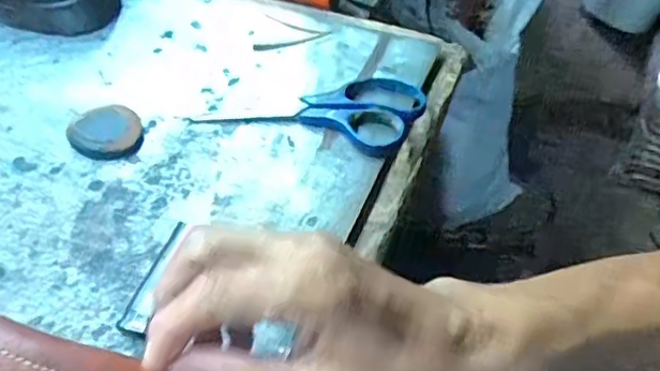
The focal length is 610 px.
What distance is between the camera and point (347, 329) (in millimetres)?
231

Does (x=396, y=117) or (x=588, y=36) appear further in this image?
(x=588, y=36)

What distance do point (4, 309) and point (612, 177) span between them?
1.49 metres

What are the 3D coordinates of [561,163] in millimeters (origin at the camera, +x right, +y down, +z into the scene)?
(615, -58, 1618)

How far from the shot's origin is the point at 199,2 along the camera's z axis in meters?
0.57

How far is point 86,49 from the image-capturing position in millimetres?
536

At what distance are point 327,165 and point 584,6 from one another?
191.7 cm

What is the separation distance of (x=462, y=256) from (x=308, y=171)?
1.07m

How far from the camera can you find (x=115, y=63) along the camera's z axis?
20.61 inches

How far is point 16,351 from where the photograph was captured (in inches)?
9.63

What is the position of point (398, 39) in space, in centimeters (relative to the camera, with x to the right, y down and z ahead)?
(5.8, -12.5, 52.2)

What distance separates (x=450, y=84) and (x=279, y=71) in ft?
0.46

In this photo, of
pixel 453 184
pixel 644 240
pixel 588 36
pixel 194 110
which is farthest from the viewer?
pixel 588 36

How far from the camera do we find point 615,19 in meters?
2.04

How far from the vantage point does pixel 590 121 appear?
1.69 meters

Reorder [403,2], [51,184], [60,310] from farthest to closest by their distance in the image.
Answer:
[403,2] > [51,184] > [60,310]

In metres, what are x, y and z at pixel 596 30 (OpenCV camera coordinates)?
(0.854, -0.497, 1.957)

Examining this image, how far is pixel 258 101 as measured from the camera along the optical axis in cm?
48.9

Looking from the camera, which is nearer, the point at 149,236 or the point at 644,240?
the point at 149,236

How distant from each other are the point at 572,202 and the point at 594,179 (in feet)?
0.29

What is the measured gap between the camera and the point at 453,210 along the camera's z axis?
55.16 inches

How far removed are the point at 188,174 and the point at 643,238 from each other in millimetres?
1383
